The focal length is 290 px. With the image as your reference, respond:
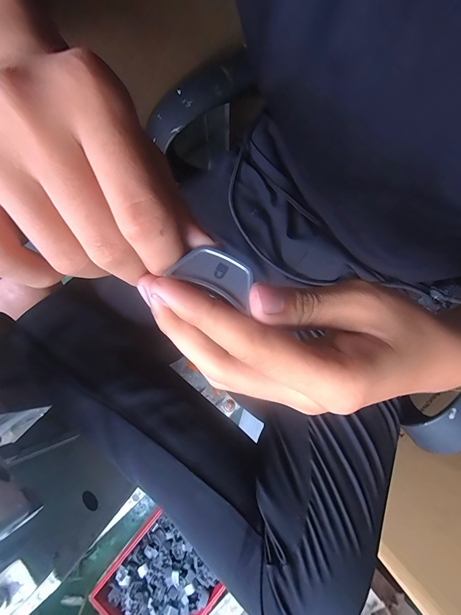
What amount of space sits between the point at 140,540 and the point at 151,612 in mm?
153

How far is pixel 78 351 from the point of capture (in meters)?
0.322

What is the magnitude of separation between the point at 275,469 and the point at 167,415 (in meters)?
0.133

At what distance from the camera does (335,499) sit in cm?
28.6

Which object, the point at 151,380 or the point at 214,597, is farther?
the point at 214,597

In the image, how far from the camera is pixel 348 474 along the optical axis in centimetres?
29.6

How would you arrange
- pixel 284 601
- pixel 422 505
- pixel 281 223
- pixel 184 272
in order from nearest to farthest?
pixel 184 272
pixel 284 601
pixel 281 223
pixel 422 505

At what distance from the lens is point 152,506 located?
2.830 feet

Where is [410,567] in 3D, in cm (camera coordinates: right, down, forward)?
(26.8, 38.7, 43.1)

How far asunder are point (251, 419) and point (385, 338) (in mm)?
829

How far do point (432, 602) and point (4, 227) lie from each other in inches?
24.15

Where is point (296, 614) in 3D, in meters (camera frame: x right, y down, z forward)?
(0.058, 0.269, 0.254)

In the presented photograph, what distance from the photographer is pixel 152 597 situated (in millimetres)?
701

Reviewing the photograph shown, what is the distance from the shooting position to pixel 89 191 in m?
0.101

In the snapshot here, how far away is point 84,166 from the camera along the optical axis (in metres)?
0.099

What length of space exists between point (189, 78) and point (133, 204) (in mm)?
409

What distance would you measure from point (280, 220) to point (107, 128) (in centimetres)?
29.1

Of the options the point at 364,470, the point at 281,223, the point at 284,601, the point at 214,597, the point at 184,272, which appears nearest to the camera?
the point at 184,272

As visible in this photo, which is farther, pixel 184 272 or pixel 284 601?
pixel 284 601

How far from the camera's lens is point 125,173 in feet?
0.312

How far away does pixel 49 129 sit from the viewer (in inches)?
3.67

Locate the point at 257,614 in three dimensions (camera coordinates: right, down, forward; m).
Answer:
(0.024, 0.276, 0.260)
